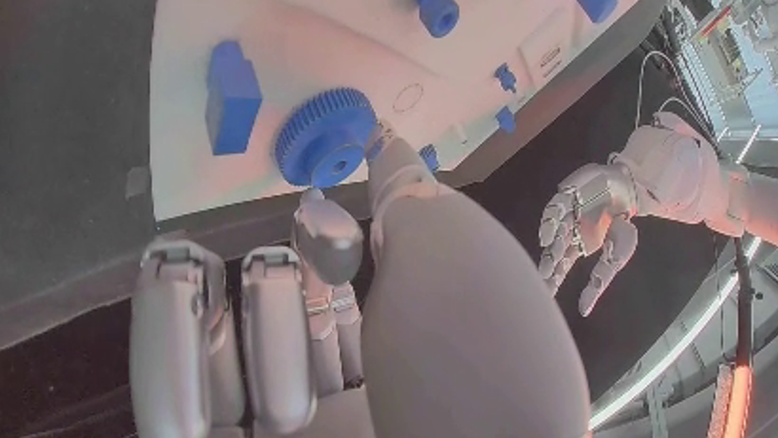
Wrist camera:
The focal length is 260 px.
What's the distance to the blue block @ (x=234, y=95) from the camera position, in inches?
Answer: around 2.4 in
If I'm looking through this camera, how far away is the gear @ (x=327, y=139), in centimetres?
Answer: around 13.6 cm
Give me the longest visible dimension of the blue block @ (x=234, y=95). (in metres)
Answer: around 0.033 m
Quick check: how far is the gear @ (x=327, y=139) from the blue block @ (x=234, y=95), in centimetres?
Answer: around 7.6 cm
